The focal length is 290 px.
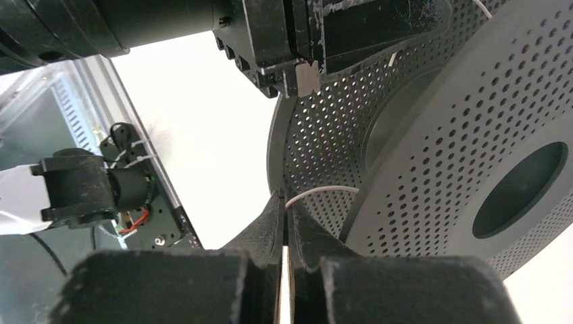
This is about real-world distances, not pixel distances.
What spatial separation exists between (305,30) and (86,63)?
537 millimetres

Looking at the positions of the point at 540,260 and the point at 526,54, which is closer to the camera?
the point at 526,54

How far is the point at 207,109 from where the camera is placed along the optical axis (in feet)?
1.35

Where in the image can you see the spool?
(432,169)

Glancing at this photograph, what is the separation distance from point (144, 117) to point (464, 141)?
45.0 cm

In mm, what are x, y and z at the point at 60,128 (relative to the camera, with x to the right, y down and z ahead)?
(-397, -58, 500)

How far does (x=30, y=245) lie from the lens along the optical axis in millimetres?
522

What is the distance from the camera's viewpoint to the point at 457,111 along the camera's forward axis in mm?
96

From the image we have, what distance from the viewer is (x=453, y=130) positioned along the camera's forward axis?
102 millimetres

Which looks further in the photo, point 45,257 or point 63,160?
point 45,257

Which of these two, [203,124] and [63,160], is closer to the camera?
[63,160]

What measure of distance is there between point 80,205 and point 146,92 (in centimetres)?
20.6

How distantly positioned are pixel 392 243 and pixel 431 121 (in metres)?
0.05

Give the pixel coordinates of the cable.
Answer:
[326, 187]

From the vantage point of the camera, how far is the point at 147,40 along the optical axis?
89 millimetres

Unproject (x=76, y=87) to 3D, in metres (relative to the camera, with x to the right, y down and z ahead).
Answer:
(-0.360, -0.126, 0.487)

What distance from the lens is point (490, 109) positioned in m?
0.10

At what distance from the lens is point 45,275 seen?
510 millimetres

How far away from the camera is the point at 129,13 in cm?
7.7
